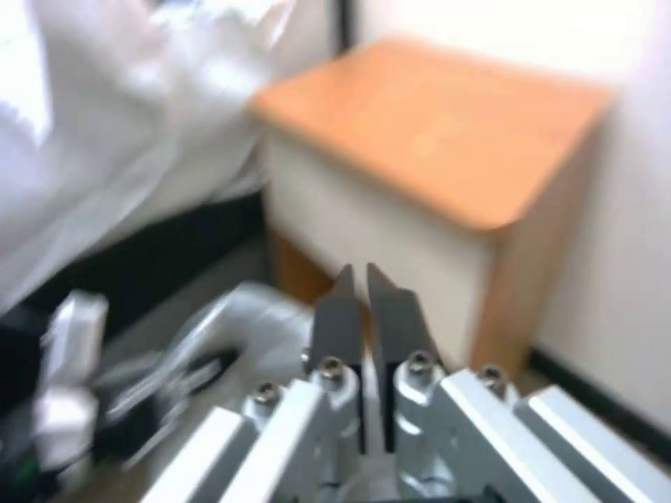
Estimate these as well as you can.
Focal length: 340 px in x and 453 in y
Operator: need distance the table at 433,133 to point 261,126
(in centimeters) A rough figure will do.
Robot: ~25 cm.
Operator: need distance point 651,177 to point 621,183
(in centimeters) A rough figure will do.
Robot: ~3 cm.
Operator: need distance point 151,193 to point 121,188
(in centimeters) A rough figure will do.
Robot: ~3 cm.
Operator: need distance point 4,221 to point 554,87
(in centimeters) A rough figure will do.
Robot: ~69 cm.
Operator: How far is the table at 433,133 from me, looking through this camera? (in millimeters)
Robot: ~410 mm.
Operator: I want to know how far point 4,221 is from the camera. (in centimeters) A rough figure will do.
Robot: ~35 cm.
